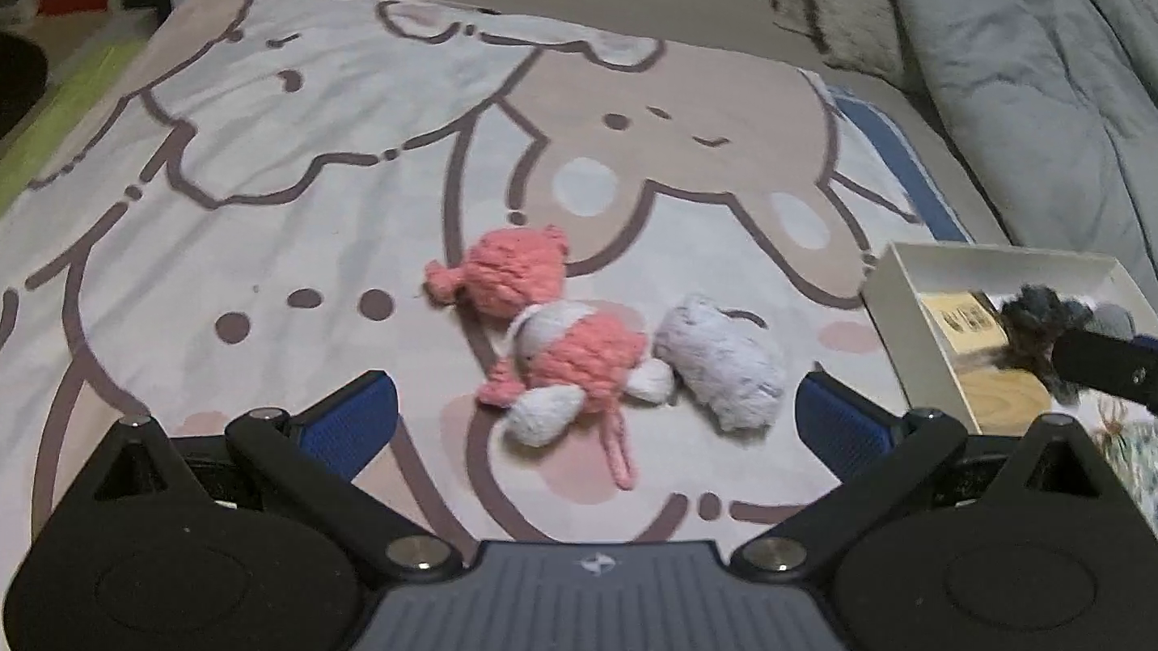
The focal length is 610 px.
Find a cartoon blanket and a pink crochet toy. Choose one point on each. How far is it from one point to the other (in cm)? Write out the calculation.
Cartoon blanket: at (231, 246), depth ≈ 31.3 cm
Pink crochet toy: at (514, 268), depth ≈ 29.9 cm
Offset across the image ≈ 17.6 cm
Depth offset = 31.3 - 29.9 = 1.4 cm
Straight-line distance = √(offset across the image² + depth offset²) = √(17.6² + 1.4²) = 17.7 cm
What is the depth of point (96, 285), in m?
0.256
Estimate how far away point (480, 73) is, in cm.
51.4
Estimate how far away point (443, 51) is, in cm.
52.8
